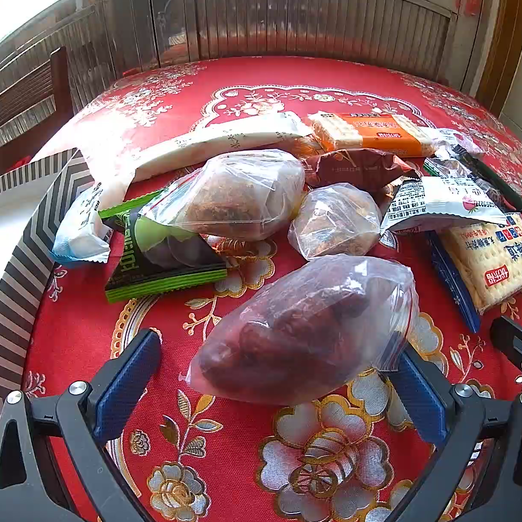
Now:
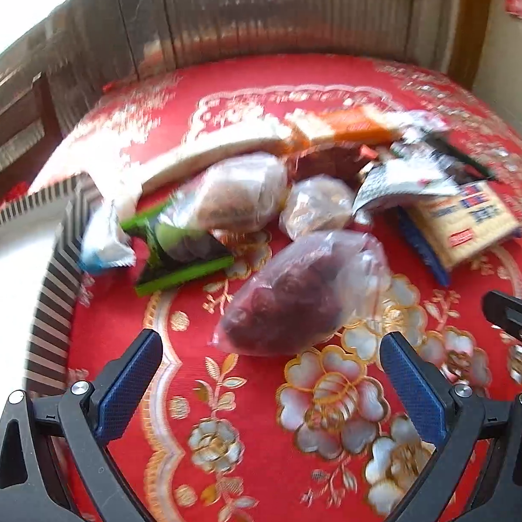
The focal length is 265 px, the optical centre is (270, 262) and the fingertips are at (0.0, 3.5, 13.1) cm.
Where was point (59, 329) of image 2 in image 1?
[20, 324]
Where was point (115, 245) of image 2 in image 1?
[89, 237]
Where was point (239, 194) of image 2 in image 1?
[244, 192]
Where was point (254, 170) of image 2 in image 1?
[265, 167]
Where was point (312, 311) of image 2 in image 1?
[320, 360]
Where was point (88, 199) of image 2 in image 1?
[75, 180]
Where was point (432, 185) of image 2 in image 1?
[479, 210]
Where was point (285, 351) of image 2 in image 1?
[277, 401]
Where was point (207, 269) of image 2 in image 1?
[193, 280]
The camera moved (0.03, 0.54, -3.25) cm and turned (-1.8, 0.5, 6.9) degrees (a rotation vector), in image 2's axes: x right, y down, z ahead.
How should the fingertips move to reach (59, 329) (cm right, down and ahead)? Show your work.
Same point in image 1: (20, 324)
Lens distortion: too large to triangulate
Depth ≈ 13.4 cm
Right of the camera ≈ -14.4 cm
Down from the camera ≈ 4.6 cm
Offset = (right, down, depth) - fingertips = (-14.4, 4.6, 13.4) - (0.0, 3.5, 13.1) = (-14.4, 1.1, 0.3) cm
Would the fingertips close on that exact spot? no
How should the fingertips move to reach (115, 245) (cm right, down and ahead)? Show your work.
Same point in image 1: (89, 237)
Lens distortion: too large to triangulate
Depth ≈ 14.7 cm
Right of the camera ≈ -9.8 cm
Down from the camera ≈ -1.0 cm
Offset = (right, down, depth) - fingertips = (-9.8, -1.0, 14.7) - (0.0, 3.5, 13.1) = (-9.8, -4.5, 1.6) cm
Would the fingertips close on that exact spot? no
